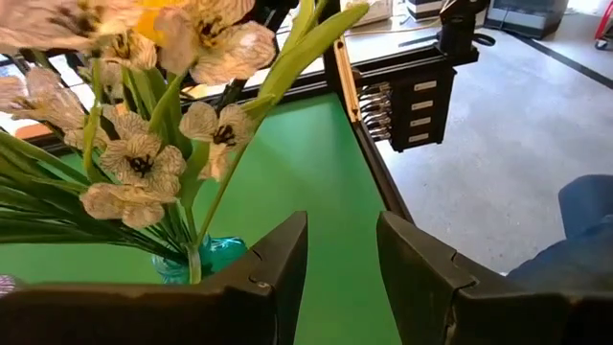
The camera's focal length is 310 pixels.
1. Would the tool's pointing direction hit within 4.9 centimetres of the vase at pixel (x=222, y=249)?
[A] No
[B] Yes
[A]
2. Determine if the end effector, advanced 6.1 centimetres along its pointing direction, would still be short of the vase at pixel (x=222, y=249).
[A] No
[B] Yes
[B]
